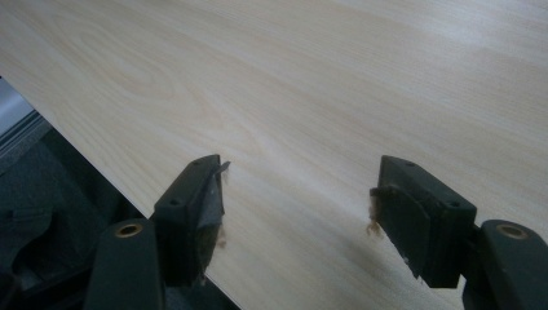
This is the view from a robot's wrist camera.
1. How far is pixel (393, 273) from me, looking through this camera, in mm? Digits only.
116
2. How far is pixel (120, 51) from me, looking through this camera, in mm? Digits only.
214
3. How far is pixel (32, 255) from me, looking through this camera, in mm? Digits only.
251
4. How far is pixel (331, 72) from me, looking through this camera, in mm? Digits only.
172
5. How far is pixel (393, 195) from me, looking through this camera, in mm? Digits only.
91
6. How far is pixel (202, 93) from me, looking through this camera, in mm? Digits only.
181
